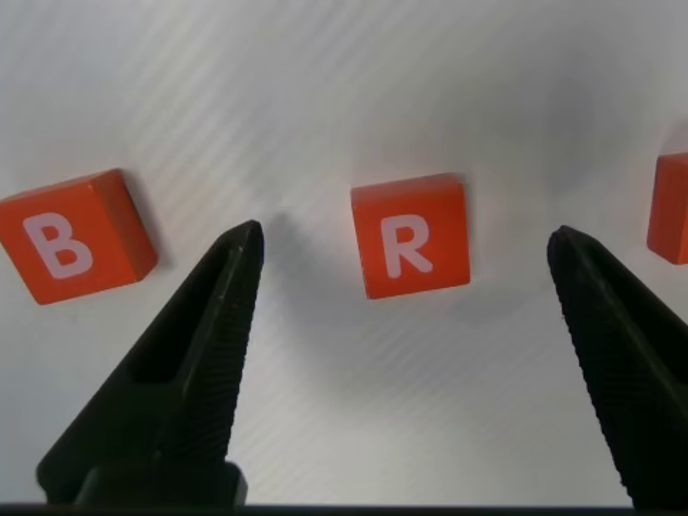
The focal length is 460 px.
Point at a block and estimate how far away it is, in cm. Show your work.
Location: (66, 227)
Opposite edges: (58, 183), (86, 293)
Size in the image = √((86 - 58)² + (293 - 183)²) = 114 px
Physical size ≈ 3.0 cm
Distance = focal length · physical size / size in the image = 460 · 3.0 / 114 = 12.1 cm
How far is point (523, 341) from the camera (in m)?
0.155
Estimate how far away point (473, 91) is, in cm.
12.4
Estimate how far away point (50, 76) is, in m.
0.117
